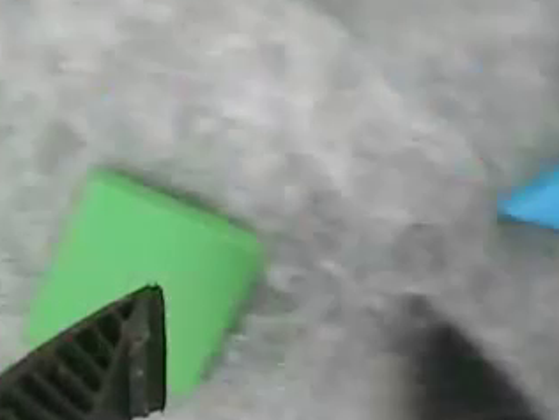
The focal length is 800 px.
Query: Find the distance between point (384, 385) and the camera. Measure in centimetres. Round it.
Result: 17 cm
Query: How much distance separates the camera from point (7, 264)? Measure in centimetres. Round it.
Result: 15 cm
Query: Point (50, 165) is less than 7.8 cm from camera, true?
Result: No
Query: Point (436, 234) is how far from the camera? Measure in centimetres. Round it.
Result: 16 cm
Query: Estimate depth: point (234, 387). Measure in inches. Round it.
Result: 7 in
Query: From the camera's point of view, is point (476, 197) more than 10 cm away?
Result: Yes
